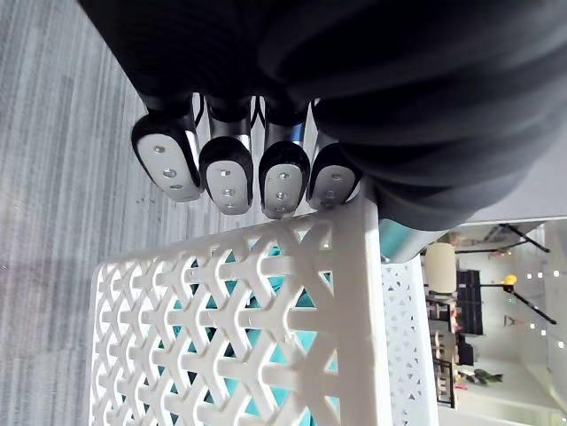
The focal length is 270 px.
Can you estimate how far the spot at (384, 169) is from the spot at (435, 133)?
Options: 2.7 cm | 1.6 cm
1.6 cm
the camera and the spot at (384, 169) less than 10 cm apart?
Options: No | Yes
Yes
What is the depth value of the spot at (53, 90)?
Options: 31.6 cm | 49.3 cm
49.3 cm
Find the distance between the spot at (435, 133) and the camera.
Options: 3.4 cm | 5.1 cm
5.1 cm
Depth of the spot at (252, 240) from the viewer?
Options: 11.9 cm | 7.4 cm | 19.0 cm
11.9 cm
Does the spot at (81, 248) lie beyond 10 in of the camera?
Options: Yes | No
Yes
